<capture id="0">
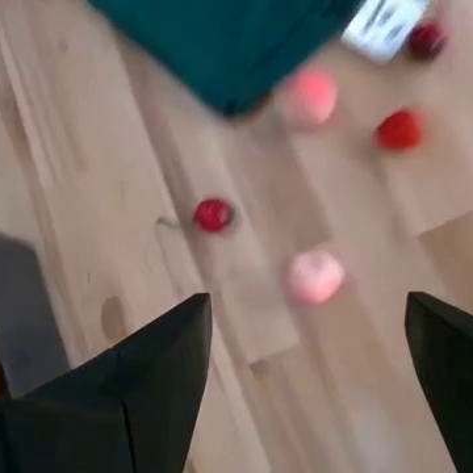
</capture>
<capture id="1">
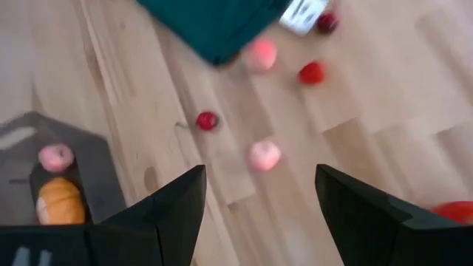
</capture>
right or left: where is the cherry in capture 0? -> right
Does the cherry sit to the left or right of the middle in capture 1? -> right
